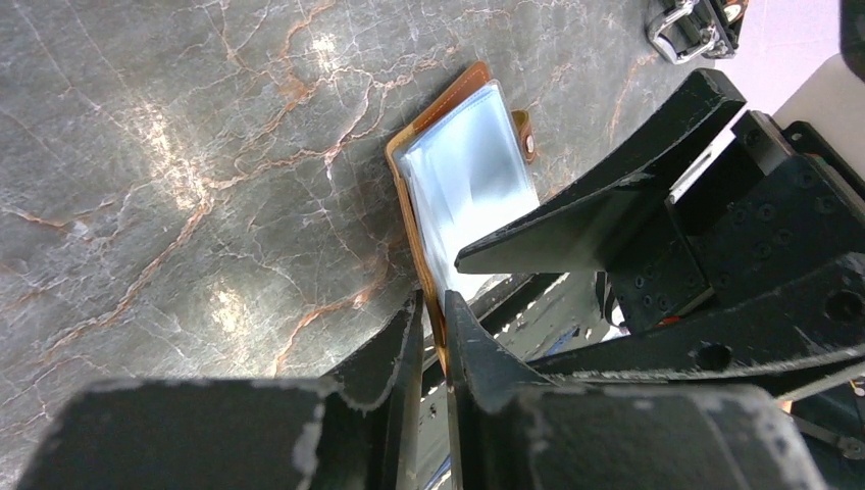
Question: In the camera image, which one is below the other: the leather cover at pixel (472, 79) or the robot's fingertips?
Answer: the robot's fingertips

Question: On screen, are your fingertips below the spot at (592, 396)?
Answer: no

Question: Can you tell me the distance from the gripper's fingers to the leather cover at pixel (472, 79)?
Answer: 126 mm

